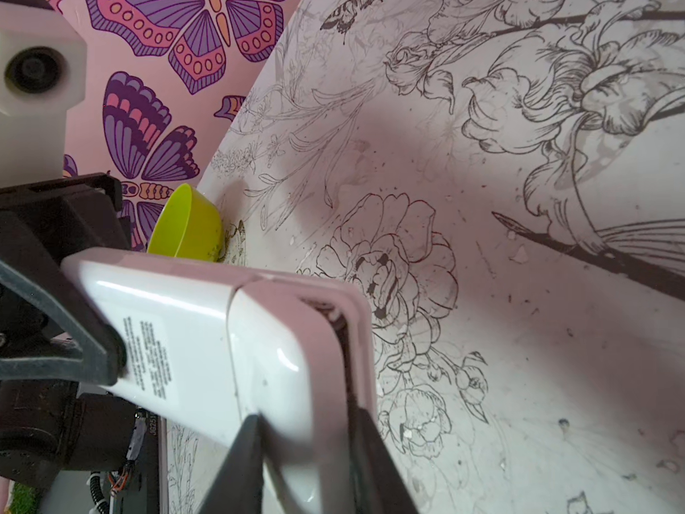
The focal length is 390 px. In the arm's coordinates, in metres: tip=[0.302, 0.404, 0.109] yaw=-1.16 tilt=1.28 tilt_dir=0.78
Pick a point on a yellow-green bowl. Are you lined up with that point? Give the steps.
Yellow-green bowl: at (189, 236)
Spot straight below the gripper: (495, 464)
Offset right in the picture ≈ -0.220 m
Offset up in the picture ≈ 0.189 m
Picture right, in the arm's axes = (cos(yaw), sin(yaw)) = (cos(-1.16), sin(-1.16)) = (0.399, -0.917)
Picture up, in the arm's axes = (-sin(yaw), cos(yaw)) = (0.917, 0.399)
Move = offset right * picture right + offset up * picture up = -0.220 * (0.399, -0.917) + 0.189 * (0.917, 0.399) = (0.086, 0.277) m
New position = tip + move = (0.302, 0.404) + (0.086, 0.277) = (0.388, 0.681) m
Distance to move = sqrt(0.086^2 + 0.277^2) = 0.290 m
Lined up (within 0.02 m)? 0.290 >= 0.02, so no
